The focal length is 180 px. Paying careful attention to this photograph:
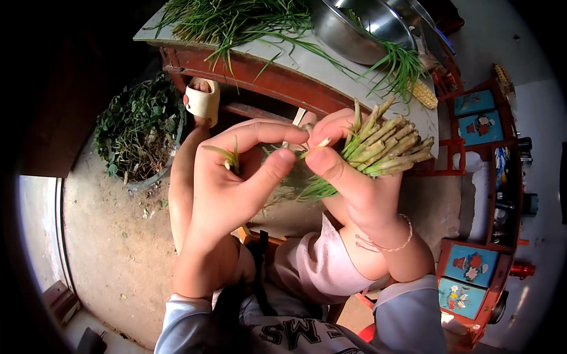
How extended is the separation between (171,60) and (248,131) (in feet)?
1.276

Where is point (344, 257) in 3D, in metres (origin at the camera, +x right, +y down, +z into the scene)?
(0.083, 0.134, 0.300)

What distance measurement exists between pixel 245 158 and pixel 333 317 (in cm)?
48.8

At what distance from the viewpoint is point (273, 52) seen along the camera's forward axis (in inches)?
9.54

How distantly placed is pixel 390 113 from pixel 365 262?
29.5 centimetres

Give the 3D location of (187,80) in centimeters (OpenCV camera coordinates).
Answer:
(-31.2, -29.0, 38.6)

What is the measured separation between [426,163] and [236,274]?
1.174 meters

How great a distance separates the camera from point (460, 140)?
0.761m

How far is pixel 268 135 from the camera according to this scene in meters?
0.122

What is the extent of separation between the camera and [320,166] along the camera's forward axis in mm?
108

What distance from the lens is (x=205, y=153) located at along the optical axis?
0.377 ft

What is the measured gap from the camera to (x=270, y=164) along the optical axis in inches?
4.83

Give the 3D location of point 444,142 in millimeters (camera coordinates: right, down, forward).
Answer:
(894, -246, 820)

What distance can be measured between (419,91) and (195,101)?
1.918 feet

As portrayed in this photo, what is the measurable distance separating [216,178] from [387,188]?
121 millimetres

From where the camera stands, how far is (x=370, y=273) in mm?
271

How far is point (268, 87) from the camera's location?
1.216 ft

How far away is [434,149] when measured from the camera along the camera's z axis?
391 millimetres
